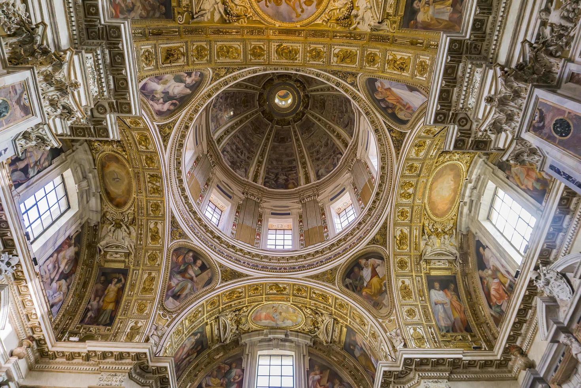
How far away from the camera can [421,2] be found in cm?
1121

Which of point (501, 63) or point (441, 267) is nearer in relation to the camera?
point (501, 63)

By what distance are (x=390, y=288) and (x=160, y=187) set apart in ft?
32.5

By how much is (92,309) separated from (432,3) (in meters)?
15.2

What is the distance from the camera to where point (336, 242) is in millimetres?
17688

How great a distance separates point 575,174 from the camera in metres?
7.32

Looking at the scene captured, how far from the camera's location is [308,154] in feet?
82.1

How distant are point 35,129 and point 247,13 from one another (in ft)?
22.6

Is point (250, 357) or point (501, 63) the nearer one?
point (501, 63)

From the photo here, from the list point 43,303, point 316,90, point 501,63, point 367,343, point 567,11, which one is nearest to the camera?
point 567,11

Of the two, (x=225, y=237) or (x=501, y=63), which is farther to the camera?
(x=225, y=237)

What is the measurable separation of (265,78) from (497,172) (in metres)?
14.9

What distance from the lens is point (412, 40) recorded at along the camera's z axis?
39.2 ft

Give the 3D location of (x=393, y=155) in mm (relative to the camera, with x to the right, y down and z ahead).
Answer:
(4040, -1533, 16016)

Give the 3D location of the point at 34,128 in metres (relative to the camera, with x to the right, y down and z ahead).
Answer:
(-5.40, -1.38, 8.56)

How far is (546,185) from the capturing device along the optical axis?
11797 mm

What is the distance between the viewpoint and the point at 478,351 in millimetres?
13547

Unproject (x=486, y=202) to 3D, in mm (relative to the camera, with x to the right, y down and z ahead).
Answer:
(7387, 320, 15305)

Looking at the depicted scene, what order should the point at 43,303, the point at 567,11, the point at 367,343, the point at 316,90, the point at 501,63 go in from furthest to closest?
the point at 316,90 → the point at 367,343 → the point at 43,303 → the point at 501,63 → the point at 567,11

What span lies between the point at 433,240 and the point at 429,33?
8.32 meters

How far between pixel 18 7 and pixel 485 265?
15772 mm

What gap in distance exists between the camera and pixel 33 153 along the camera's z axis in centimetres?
1258

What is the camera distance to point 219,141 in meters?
22.8
